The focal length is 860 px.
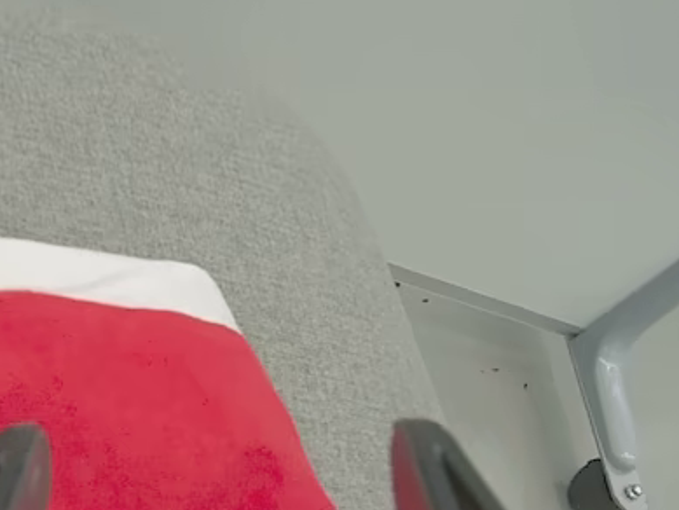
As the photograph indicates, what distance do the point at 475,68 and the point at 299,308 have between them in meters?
0.515

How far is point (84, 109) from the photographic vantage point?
285mm

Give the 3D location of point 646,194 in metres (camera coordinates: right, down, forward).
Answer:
(0.297, -0.054, 0.924)

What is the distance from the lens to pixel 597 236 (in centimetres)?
96.0

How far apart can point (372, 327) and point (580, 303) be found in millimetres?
735

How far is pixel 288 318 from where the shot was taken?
28.0 cm

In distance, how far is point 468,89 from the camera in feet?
2.544

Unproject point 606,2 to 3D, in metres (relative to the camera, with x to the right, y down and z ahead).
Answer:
(0.201, -0.190, 0.737)

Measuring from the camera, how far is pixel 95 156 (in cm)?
27.2

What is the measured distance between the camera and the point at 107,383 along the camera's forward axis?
6.97 inches

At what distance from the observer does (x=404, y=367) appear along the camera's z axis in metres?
0.304

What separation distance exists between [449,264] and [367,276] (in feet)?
2.048

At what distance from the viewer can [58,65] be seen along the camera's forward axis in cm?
29.4

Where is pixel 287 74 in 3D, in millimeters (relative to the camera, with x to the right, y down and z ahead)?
(-43, -142, 715)

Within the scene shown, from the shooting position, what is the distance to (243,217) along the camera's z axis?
29.9 cm
